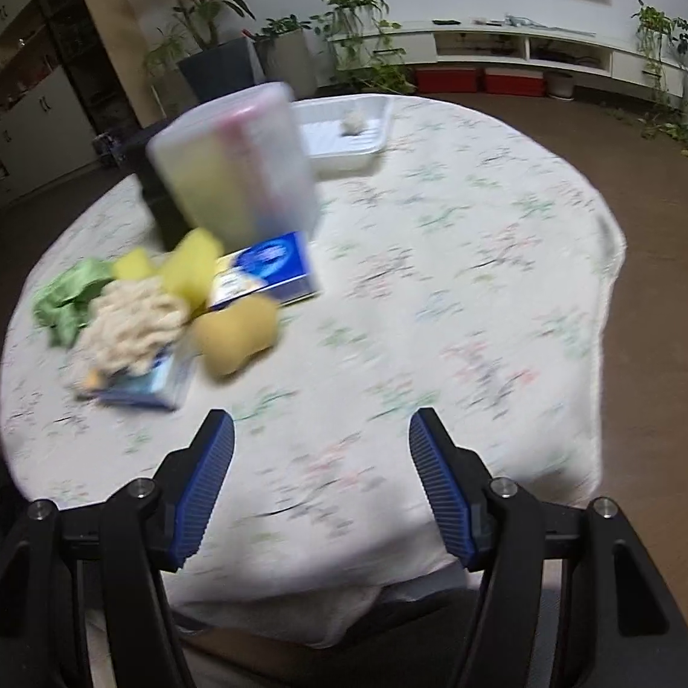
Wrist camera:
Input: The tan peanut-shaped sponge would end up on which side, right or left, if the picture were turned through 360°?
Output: left
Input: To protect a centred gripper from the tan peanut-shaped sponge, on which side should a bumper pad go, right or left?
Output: left
